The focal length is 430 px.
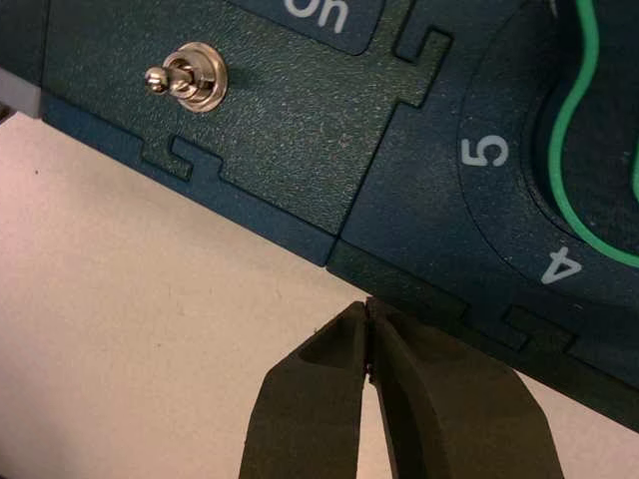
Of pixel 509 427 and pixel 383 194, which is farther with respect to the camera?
pixel 383 194

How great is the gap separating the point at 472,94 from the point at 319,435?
0.076m

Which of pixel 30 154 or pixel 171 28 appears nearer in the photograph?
pixel 171 28

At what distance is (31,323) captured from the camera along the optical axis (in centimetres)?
30.7

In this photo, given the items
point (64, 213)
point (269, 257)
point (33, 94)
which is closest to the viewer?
point (33, 94)

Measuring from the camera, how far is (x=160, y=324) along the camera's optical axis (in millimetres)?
267

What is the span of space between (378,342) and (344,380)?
3.8 centimetres

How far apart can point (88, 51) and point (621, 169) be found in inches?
5.54

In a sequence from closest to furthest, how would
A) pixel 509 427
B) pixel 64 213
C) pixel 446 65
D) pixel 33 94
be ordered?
pixel 509 427 → pixel 446 65 → pixel 33 94 → pixel 64 213

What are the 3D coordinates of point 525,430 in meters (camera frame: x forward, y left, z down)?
(0.069, -0.034, 0.032)

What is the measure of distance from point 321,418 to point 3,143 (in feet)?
0.942

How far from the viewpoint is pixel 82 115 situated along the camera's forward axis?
0.432 ft

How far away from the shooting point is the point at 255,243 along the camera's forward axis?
0.227 m

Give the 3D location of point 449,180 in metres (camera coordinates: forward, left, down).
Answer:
(0.099, -0.031, -0.014)

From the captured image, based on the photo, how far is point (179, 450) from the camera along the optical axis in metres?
0.295

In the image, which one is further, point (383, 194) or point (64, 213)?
point (64, 213)

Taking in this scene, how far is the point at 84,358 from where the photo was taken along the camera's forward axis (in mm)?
299

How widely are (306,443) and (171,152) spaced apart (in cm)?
9.0

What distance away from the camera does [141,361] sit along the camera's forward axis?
282mm

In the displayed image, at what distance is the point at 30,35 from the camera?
130 millimetres

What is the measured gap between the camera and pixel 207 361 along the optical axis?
263 millimetres

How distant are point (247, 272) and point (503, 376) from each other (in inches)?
6.77

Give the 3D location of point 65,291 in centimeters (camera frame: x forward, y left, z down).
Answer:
(28.6, 16.6, 3.4)
